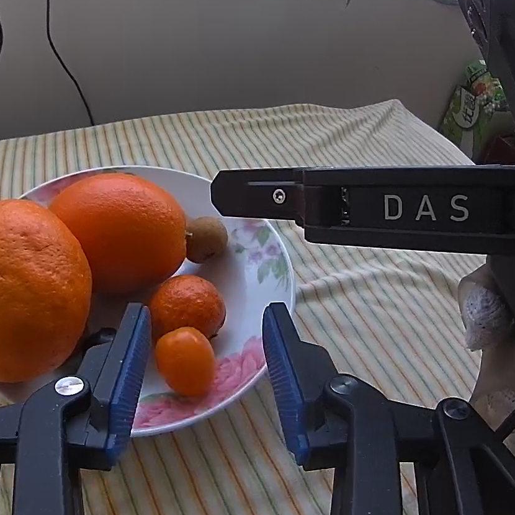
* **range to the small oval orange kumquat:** 142 mm
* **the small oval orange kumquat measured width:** 24 mm
